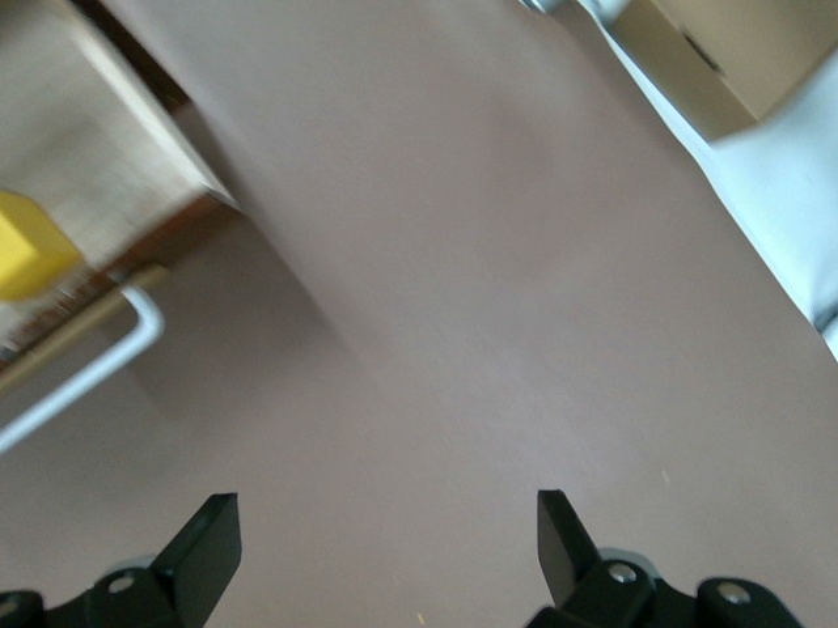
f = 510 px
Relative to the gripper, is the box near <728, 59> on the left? nope
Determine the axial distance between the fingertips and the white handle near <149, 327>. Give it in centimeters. Approximately 17.3 centimeters.
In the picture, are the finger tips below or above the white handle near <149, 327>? The finger tips appear below the white handle near <149, 327> in the picture.
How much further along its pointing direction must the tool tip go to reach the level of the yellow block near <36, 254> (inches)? 5.9 inches or so.
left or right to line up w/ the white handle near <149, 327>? Left!
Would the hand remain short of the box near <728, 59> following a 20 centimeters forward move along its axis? yep
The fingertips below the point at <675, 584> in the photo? Nope.
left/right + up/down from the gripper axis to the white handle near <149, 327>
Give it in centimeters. In the end effector's frame, pointing the fingers straight at the white handle near <149, 327> calls for a shift of 16.6 centimeters to the left and 3.3 centimeters up.
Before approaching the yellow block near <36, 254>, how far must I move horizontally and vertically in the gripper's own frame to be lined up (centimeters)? It's 21.9 centimeters to the left and 8.0 centimeters up in the gripper's frame.
